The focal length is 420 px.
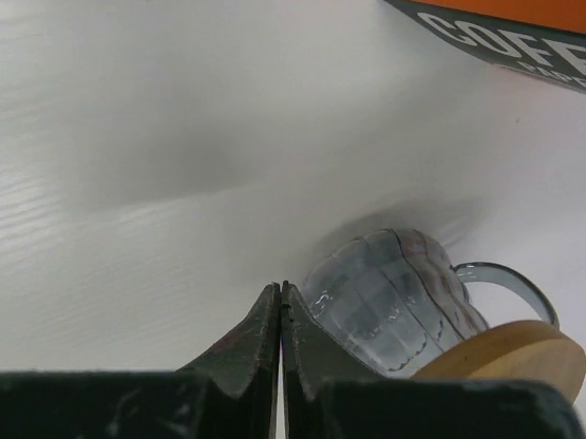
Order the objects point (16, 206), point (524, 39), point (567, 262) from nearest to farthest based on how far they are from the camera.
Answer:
1. point (524, 39)
2. point (16, 206)
3. point (567, 262)

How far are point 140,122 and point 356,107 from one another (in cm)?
9.4

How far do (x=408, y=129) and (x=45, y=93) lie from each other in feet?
0.515

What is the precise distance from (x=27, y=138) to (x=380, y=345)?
0.162m

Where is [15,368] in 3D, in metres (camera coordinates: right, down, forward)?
(-0.124, 0.067, 0.180)

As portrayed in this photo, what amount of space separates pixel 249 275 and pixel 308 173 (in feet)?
0.196

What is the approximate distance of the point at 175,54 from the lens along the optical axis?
0.150 meters

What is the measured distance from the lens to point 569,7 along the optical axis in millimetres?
103

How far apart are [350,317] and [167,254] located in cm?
8.9

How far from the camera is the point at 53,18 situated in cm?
13.1

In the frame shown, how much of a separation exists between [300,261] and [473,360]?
0.344 feet

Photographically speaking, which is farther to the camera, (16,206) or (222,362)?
(16,206)

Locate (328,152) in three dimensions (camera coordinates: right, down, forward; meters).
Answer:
(0.017, -0.031, 0.196)

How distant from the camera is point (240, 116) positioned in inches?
6.72

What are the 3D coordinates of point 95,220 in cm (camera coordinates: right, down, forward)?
(-7.9, 0.0, 16.5)

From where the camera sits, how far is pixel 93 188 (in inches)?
6.27

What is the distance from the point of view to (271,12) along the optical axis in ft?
0.516

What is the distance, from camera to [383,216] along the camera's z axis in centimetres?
23.0

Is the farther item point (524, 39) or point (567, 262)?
point (567, 262)

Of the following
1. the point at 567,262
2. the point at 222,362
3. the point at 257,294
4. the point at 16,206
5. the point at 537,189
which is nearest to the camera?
the point at 222,362

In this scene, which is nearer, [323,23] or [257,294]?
[323,23]

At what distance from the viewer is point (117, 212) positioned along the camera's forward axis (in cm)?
16.8

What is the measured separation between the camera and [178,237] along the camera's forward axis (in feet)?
0.603
